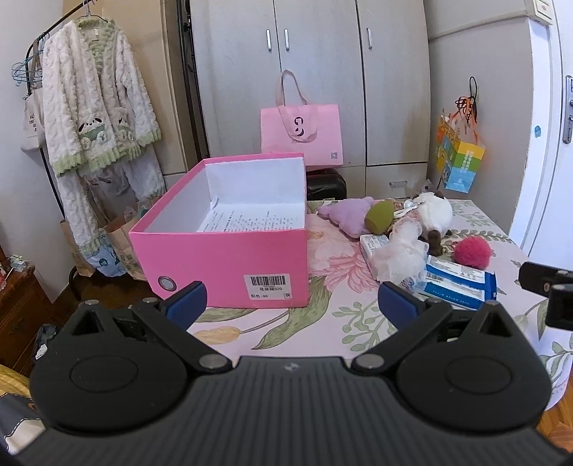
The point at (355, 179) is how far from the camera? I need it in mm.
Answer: 1224 mm
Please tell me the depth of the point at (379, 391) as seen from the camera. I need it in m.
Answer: 0.049 m
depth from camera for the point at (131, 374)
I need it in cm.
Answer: 4.9 cm
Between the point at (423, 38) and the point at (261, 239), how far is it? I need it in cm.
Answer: 124.7 cm
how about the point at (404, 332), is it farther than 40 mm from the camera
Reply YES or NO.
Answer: YES
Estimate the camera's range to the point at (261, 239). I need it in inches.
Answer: 10.1 in
